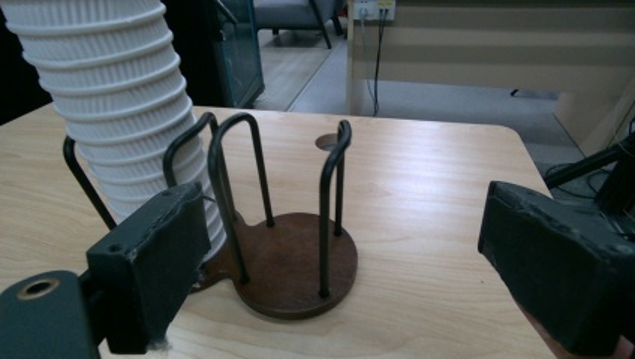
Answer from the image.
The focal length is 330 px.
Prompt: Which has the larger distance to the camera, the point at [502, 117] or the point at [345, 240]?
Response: The point at [502, 117]

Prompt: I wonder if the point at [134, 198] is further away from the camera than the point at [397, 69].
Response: No

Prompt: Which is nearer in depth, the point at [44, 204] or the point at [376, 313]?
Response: The point at [376, 313]

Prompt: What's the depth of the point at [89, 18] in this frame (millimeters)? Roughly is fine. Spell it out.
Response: One hundred fifty-eight millimetres

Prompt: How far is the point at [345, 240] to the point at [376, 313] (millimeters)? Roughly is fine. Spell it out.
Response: Sixty-eight millimetres

